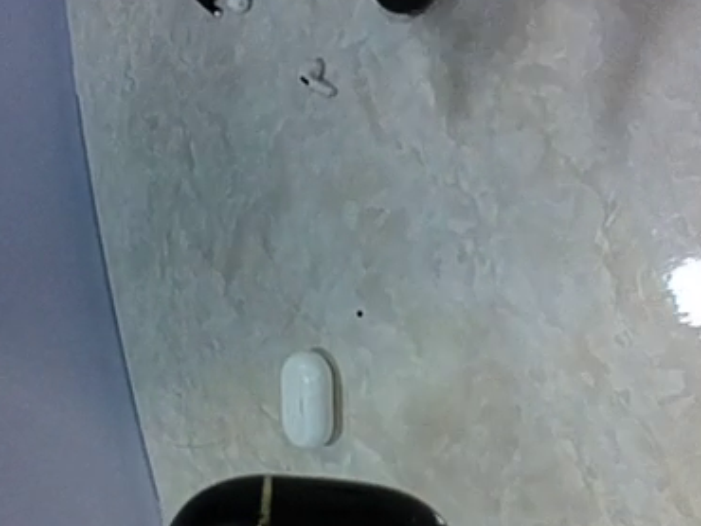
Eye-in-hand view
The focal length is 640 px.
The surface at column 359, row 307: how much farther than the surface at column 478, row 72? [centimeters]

about 6.5 centimetres

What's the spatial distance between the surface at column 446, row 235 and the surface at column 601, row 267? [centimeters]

about 9.4 centimetres

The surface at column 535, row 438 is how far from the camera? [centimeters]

about 32.5 centimetres

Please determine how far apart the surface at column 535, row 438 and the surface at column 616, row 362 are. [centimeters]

about 6.2 centimetres

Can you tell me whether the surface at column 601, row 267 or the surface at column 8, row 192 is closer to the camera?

the surface at column 601, row 267

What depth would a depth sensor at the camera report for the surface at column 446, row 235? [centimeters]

about 36.2 centimetres

